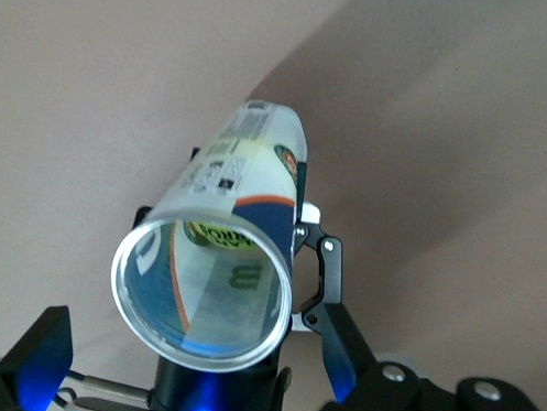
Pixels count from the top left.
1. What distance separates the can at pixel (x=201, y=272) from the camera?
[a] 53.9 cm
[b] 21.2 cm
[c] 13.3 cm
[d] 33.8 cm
[b] 21.2 cm
